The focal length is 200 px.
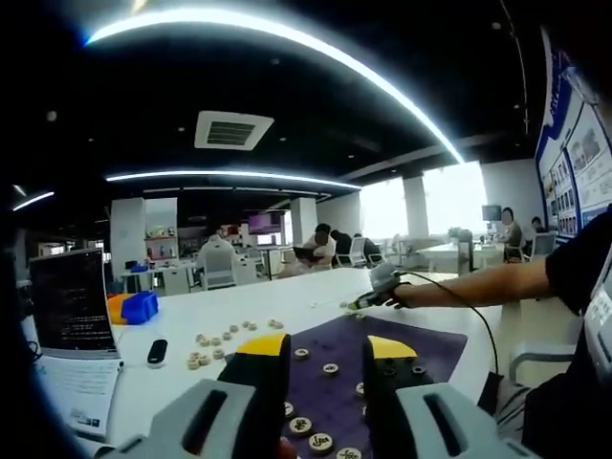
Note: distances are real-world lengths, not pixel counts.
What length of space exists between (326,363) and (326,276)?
0.901 m

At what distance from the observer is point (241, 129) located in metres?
2.122

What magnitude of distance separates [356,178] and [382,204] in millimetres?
1053

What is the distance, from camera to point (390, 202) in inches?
210.99

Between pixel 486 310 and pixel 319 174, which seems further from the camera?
pixel 319 174

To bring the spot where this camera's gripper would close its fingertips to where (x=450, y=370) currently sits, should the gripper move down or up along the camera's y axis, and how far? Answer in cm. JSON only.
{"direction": "down", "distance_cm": 16.0}

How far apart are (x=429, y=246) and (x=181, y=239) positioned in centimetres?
654.5

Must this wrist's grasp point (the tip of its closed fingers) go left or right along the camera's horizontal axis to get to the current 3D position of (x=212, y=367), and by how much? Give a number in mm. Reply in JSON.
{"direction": "left", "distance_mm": 212}

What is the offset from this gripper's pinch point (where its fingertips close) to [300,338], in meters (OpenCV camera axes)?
(-0.046, 0.172, 0.332)

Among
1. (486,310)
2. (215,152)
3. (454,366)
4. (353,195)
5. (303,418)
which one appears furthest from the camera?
(353,195)

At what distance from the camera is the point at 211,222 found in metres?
5.248

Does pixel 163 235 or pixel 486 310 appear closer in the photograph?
pixel 486 310

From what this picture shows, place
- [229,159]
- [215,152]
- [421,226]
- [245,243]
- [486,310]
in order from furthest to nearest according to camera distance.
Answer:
[245,243] → [421,226] → [229,159] → [215,152] → [486,310]

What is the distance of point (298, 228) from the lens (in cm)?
591.0

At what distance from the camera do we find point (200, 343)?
0.394 m

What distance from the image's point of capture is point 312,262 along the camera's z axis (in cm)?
267.0

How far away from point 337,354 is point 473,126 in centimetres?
416.3

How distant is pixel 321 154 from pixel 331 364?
4.103 m

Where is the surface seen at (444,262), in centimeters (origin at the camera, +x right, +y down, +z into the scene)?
(156.7, 20.2, 222.1)

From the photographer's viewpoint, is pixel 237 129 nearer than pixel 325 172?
Yes

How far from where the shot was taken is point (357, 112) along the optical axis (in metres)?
2.432

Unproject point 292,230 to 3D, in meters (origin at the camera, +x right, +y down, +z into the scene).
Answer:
(-0.840, -0.460, 5.914)

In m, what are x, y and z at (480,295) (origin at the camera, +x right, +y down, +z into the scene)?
(0.344, 0.104, 0.326)

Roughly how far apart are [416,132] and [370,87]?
1615 millimetres

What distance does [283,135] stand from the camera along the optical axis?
2.883 meters

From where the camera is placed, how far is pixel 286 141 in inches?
121.40

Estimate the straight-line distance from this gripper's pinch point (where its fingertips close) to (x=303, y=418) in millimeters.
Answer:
180
